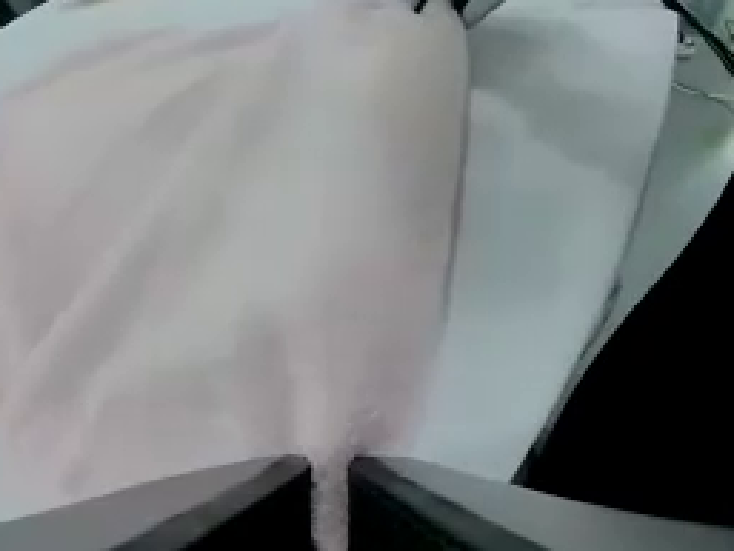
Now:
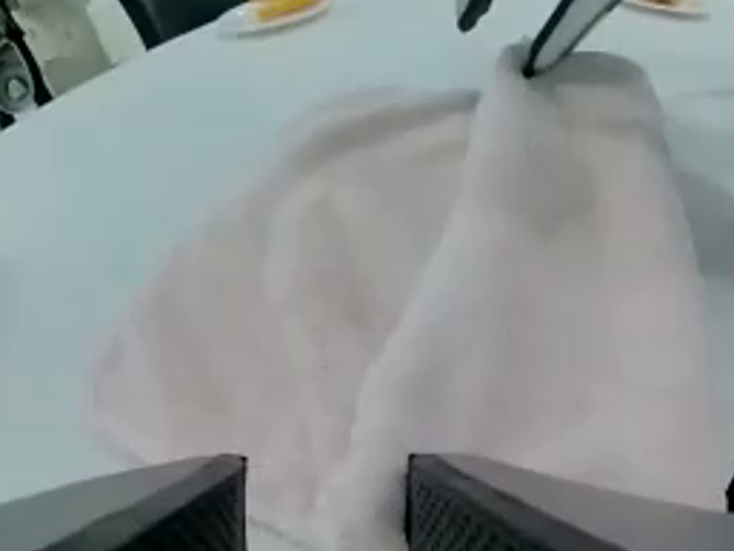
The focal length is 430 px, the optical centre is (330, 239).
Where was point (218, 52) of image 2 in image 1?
[61, 22]
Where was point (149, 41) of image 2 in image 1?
[3, 22]
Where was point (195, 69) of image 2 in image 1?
[43, 42]
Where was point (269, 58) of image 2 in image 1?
[104, 22]
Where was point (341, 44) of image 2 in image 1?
out of view
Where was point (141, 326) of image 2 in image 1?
out of view
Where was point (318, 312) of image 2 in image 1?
[100, 258]
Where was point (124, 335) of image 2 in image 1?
out of view
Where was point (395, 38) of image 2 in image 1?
out of view
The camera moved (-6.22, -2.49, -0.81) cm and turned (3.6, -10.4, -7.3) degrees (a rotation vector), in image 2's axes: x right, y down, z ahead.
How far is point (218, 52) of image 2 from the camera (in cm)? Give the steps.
In image 1: (61, 22)
Lens distortion: too large to triangulate
Estimated depth: about 47.9 cm
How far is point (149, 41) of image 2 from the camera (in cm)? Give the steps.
In image 1: (3, 22)
Lens distortion: too large to triangulate
Estimated depth: about 84.2 cm
